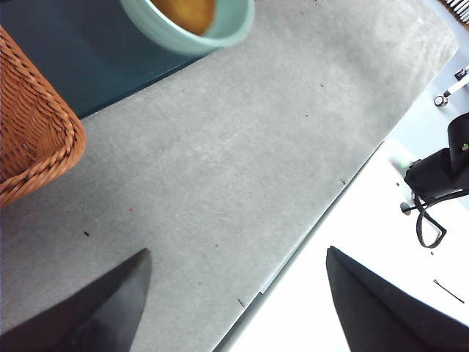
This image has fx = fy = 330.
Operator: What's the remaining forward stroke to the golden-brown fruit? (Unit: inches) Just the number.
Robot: 12.9
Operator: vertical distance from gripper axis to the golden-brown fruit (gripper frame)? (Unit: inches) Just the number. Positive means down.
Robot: -4.4
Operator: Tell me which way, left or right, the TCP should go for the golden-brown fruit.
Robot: left
